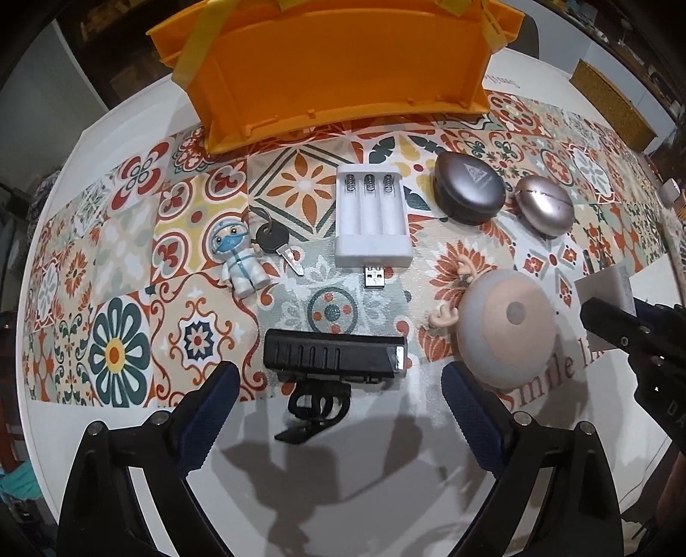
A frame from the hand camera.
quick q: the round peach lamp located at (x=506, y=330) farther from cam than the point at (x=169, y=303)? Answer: no
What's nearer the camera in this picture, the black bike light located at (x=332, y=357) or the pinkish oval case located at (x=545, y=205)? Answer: the black bike light
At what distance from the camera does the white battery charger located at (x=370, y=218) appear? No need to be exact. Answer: 17 cm
